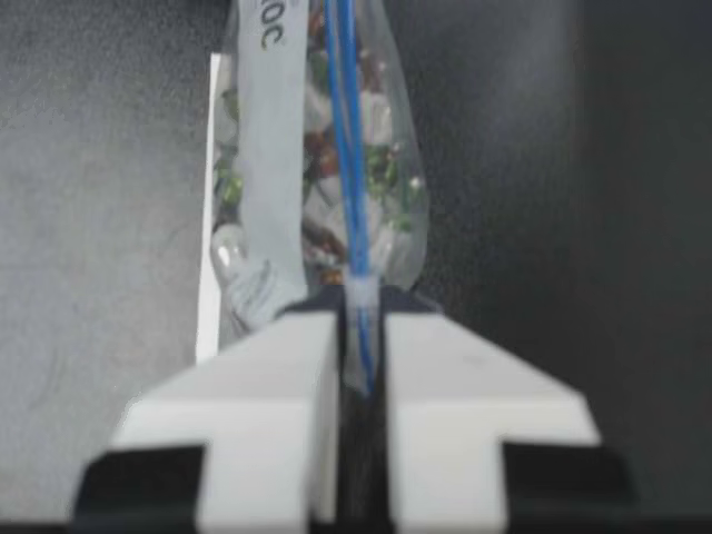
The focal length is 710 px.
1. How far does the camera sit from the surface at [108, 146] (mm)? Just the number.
272
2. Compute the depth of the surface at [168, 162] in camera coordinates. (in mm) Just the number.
274
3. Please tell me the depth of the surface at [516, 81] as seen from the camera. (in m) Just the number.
0.310
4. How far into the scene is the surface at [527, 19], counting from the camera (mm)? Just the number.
319
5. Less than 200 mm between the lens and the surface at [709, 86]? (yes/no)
No.
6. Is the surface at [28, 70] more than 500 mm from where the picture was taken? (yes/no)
No.
